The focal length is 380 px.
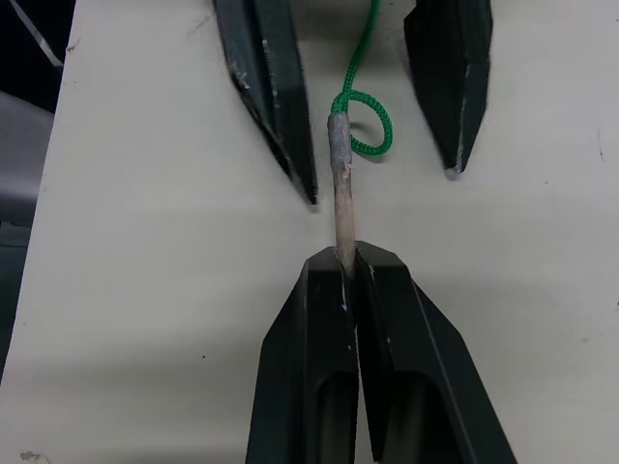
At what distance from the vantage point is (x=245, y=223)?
104 mm

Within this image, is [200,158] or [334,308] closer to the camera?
[334,308]

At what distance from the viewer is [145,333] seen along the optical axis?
0.10 m

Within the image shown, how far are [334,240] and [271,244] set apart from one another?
0.056 ft

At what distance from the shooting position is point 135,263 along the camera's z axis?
100 millimetres

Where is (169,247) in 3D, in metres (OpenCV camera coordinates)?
(-0.038, 0.005, 0.102)

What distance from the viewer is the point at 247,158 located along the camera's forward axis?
109 mm

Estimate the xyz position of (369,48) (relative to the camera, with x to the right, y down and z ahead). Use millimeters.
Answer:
(20, -59, 123)

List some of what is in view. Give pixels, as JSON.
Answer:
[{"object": "lace", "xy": [340, 188]}]

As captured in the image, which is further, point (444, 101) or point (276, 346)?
point (444, 101)

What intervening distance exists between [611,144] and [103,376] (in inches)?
6.51

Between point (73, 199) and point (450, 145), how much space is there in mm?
107

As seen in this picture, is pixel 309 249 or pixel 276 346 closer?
pixel 276 346

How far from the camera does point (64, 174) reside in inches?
4.20

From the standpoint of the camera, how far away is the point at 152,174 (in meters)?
0.11

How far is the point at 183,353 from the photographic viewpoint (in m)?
0.09

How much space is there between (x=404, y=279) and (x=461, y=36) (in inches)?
2.64

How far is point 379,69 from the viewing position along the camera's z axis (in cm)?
12.1
